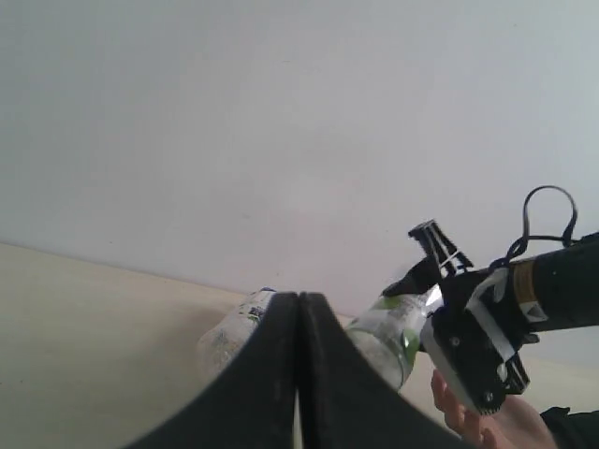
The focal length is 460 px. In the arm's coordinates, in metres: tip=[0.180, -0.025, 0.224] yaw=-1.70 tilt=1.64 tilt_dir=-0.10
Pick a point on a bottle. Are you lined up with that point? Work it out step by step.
Bottle: at (219, 345)
Spot straight below the gripper: below the picture
Offset right in the picture ≈ -0.007 m
Offset up in the picture ≈ 0.321 m
Picture right, in the arm's axes = (cos(yaw), sin(yaw)) = (cos(-1.70), sin(-1.70)) = (-0.129, -0.992)
Picture up, in the arm's axes = (-sin(yaw), cos(yaw)) = (0.992, -0.129)
Move = offset right · picture right + offset up · picture up = -0.007 · (-0.129, -0.992) + 0.321 · (0.992, -0.129) = (0.319, -0.034) m
Goal = tip + move = (0.180, -0.025) + (0.319, -0.034) = (0.499, -0.059) m
Length of the move = √(0.319² + (-0.034)²) = 0.321 m
Lined up (within 0.02 m)? 0.321 ≥ 0.02, so no
